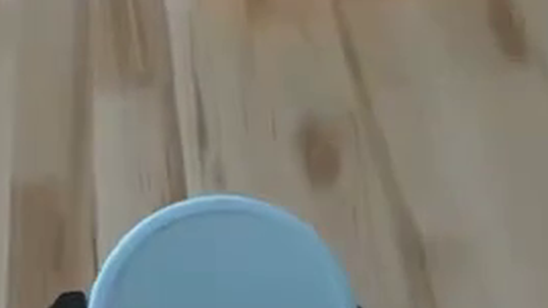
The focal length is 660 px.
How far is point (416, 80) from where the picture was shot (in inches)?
13.73

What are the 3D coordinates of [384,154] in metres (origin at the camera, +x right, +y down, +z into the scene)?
(0.050, 0.001, 0.326)

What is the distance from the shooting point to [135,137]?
33.0 cm

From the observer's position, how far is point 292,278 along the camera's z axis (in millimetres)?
87

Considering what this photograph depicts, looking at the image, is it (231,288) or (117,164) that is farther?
(117,164)

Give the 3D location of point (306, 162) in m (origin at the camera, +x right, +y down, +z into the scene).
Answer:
(0.014, 0.004, 0.323)

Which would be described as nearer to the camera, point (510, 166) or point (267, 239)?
point (267, 239)

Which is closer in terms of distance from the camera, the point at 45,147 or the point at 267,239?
the point at 267,239

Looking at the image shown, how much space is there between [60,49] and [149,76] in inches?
2.24

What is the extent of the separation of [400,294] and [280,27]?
15.9 centimetres

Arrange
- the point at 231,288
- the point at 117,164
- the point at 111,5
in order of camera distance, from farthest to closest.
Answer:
the point at 111,5 > the point at 117,164 > the point at 231,288

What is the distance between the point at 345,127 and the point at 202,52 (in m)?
0.087

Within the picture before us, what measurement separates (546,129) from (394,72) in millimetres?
74

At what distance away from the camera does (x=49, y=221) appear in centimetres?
30.4

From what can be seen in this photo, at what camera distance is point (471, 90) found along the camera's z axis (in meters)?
0.345

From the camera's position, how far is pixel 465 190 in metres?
0.315

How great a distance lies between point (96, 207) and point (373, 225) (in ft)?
0.422

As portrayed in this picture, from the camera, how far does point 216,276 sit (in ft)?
0.281

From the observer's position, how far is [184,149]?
327 mm

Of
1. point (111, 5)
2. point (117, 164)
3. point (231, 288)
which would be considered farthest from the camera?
point (111, 5)

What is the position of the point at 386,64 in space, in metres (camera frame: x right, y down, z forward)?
(0.054, -0.044, 0.355)

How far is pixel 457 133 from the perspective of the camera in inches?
13.07

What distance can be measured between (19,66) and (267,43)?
0.137 meters
